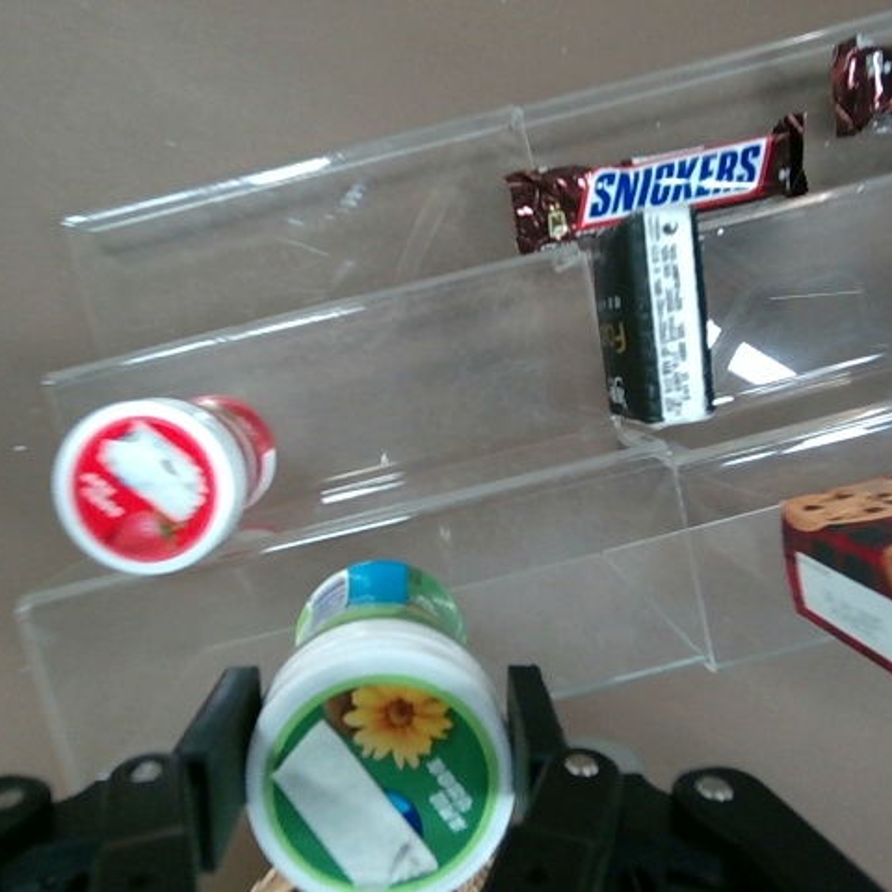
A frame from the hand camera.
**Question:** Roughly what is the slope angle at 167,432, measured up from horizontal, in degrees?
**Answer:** 6 degrees.

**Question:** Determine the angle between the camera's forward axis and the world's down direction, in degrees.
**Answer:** 6 degrees.

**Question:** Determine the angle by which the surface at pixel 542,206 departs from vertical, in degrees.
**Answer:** 67 degrees.

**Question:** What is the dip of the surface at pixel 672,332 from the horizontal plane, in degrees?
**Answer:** 2 degrees.

